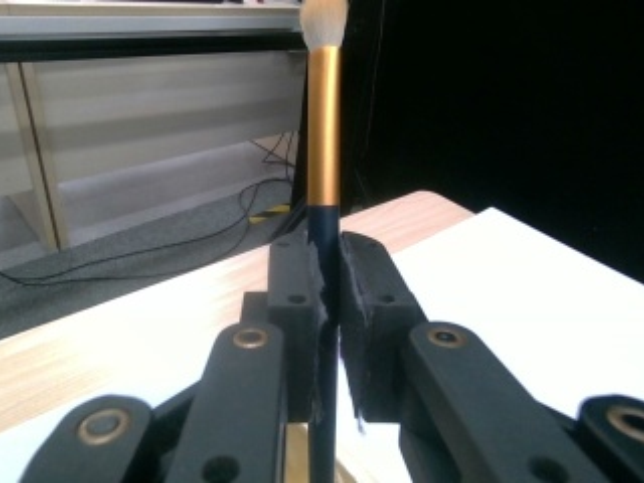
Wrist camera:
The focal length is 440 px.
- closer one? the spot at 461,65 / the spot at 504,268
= spot at 504,268
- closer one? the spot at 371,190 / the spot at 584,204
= spot at 584,204
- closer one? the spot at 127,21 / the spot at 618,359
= spot at 618,359
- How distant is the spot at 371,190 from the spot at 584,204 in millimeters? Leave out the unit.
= 695
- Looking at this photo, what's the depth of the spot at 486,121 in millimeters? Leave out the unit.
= 1114
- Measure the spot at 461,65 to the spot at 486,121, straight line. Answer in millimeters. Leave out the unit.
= 156
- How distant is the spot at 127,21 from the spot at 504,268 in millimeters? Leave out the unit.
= 1116
